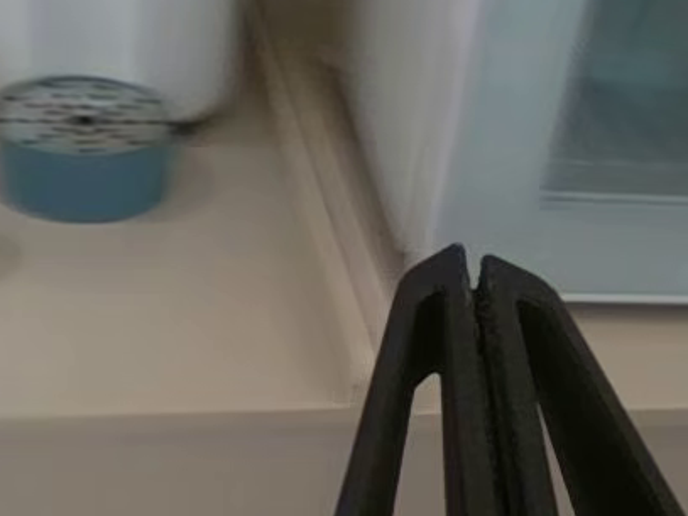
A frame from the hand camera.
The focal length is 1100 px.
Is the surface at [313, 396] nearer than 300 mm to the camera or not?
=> no
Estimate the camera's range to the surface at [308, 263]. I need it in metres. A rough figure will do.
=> 0.71 m
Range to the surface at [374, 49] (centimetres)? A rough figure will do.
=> 82 cm
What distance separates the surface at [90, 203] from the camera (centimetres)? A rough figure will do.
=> 71 cm
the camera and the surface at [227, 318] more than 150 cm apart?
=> no
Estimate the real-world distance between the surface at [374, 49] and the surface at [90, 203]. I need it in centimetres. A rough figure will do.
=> 25 cm
